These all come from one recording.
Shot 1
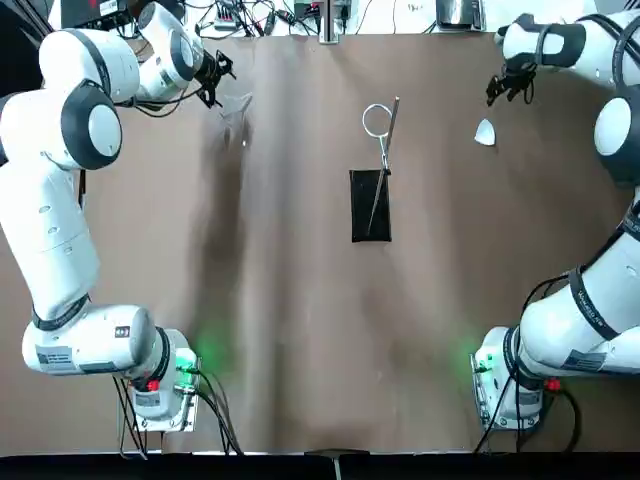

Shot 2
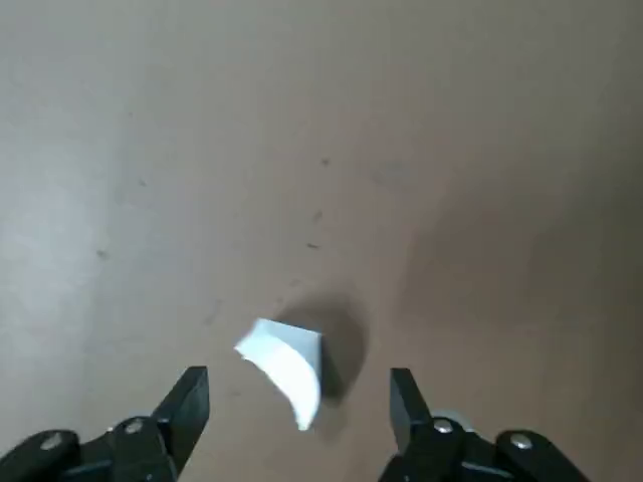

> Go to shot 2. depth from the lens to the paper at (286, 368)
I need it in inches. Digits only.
9.4
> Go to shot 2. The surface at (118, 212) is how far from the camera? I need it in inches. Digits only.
10.2
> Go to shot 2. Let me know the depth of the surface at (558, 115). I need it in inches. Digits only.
9.7
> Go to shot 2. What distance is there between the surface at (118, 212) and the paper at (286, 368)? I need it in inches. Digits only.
6.0
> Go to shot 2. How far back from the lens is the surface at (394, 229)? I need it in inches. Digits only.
10.1
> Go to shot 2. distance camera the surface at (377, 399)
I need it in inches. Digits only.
10.6
